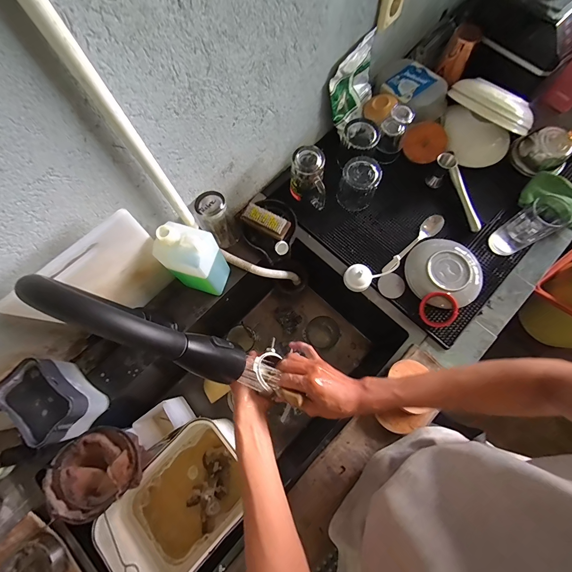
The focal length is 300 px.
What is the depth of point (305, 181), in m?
0.62
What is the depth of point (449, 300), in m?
0.62
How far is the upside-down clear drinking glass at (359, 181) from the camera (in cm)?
67.9
